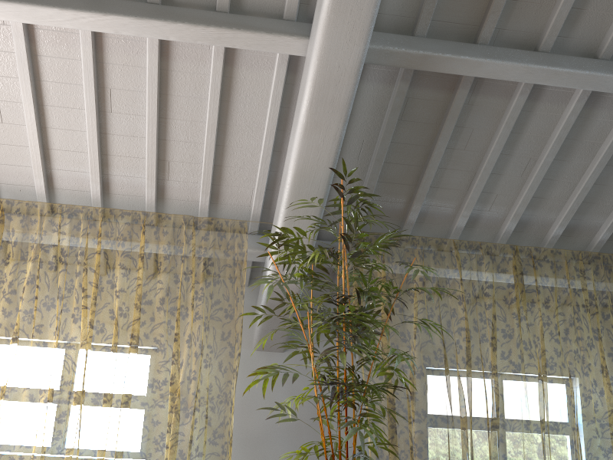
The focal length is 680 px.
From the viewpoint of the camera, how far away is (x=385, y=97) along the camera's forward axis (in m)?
4.84

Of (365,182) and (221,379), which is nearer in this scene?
(365,182)

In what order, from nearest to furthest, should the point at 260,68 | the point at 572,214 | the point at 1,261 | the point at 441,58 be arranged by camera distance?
the point at 441,58
the point at 260,68
the point at 572,214
the point at 1,261

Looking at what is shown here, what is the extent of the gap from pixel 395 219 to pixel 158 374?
743 centimetres

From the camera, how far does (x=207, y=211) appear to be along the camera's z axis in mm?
5494

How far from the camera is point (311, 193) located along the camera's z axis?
470 centimetres

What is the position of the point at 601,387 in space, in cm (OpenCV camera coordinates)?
(435, 232, 1027)

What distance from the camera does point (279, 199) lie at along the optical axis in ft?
16.3

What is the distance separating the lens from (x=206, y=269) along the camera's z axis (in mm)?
12106

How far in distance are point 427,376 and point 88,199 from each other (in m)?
6.96

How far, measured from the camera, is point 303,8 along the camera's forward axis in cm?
430

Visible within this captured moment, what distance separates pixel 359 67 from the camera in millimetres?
3978

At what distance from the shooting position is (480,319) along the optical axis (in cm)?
1084

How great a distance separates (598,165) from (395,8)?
214 centimetres

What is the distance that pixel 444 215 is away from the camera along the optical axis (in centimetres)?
574

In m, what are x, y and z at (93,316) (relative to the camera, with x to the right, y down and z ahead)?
(-5.94, 2.40, 18.73)

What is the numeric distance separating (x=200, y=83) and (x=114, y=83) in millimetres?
595

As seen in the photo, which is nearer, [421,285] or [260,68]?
[260,68]

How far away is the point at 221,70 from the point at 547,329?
315 inches

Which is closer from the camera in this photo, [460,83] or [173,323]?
[460,83]

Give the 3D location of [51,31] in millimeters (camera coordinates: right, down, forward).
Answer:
(-1658, -1289, 4334)

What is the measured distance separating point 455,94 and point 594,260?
6940mm

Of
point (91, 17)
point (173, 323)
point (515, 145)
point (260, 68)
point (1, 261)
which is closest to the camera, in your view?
point (91, 17)
